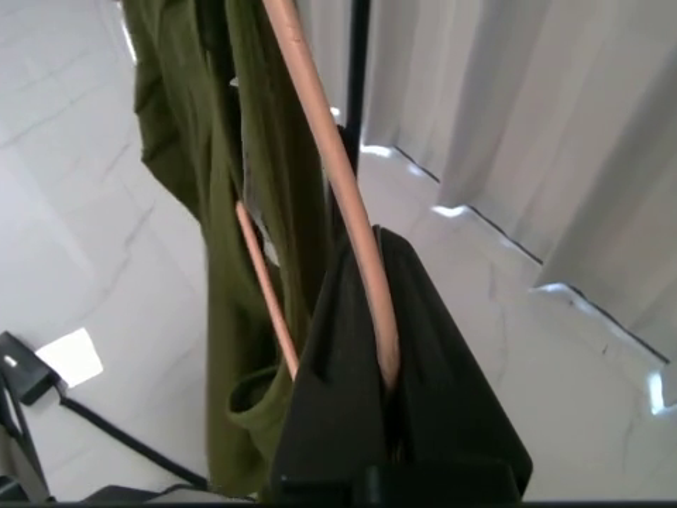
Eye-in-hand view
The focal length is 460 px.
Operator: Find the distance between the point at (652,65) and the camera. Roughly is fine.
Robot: 92 centimeters
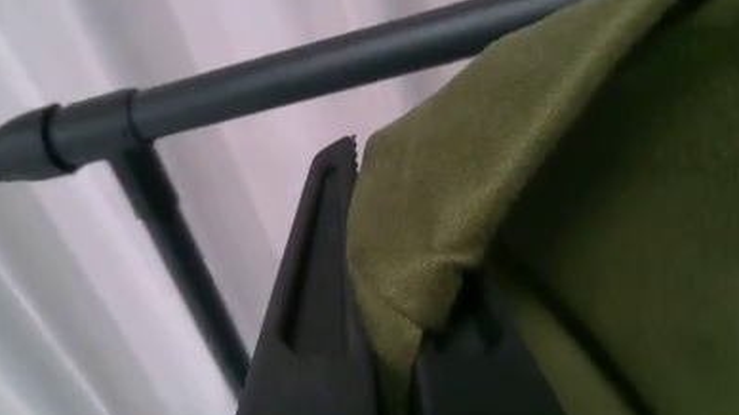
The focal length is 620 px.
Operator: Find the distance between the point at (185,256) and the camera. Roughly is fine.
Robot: 35 centimeters
